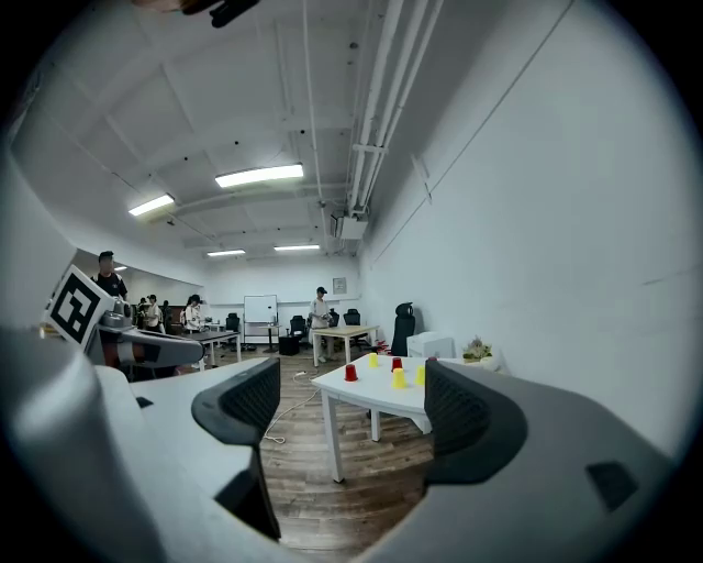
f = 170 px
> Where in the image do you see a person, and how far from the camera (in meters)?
(319, 310), 3.58 m
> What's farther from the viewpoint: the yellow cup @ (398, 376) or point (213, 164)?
Point (213, 164).
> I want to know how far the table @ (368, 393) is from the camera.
Roughly 0.65 m.
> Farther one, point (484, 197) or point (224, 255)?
Point (224, 255).
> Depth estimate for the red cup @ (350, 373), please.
Roughly 0.80 m.
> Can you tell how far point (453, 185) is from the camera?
Roughly 1.10 m.
